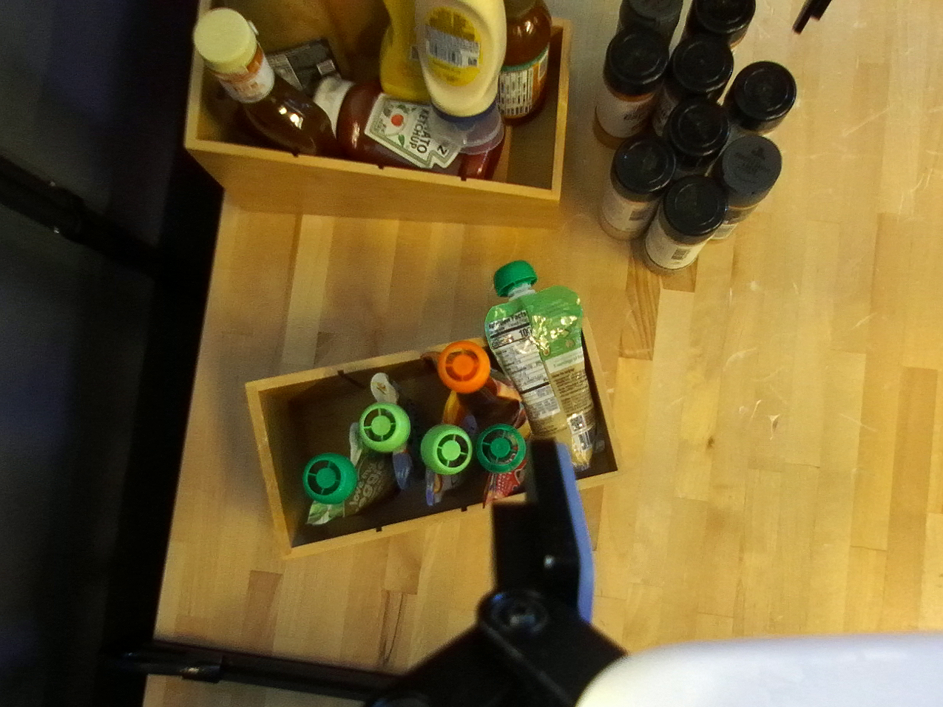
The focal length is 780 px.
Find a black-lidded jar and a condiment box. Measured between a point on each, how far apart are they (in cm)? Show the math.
Black-lidded jar: at (643, 162), depth ≈ 54.7 cm
Condiment box: at (273, 181), depth ≈ 60.1 cm
Offset in the image plane ≈ 27.4 cm
Depth offset = 60.1 - 54.7 = 5.4 cm
Total distance = sqrt(offset in the image plane^2 + depth offset^2) = sqrt(27.4^2 + 5.4^2) = 27.9 cm
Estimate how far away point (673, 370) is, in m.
0.639
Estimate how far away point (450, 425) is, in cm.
58.5
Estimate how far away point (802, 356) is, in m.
0.633
